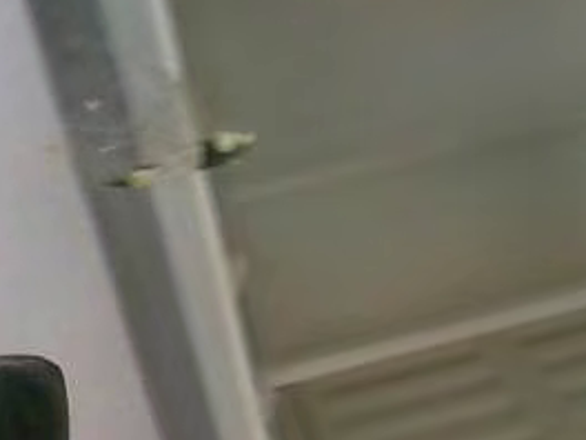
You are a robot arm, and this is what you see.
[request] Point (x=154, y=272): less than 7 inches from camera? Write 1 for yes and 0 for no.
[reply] 0
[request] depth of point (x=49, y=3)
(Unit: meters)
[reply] Around 0.239 meters.
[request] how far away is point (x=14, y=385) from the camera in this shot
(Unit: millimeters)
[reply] Looks like 84 millimeters.
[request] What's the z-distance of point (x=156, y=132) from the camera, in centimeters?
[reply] Estimated at 25.7 centimeters.
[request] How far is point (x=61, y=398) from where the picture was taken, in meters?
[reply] The depth is 0.098 meters.
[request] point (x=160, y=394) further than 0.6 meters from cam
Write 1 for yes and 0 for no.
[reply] 0
